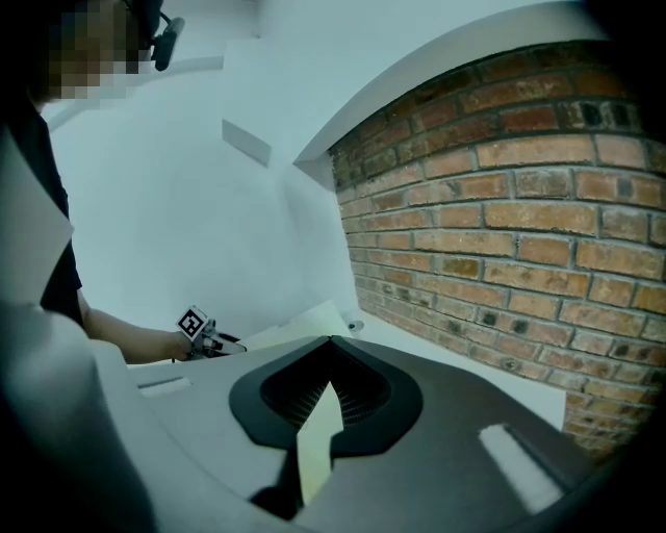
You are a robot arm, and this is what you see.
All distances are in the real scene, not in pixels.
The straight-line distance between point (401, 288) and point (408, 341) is 18.5 cm.
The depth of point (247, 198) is 57.4 cm.
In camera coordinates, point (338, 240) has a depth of 64.0 cm.
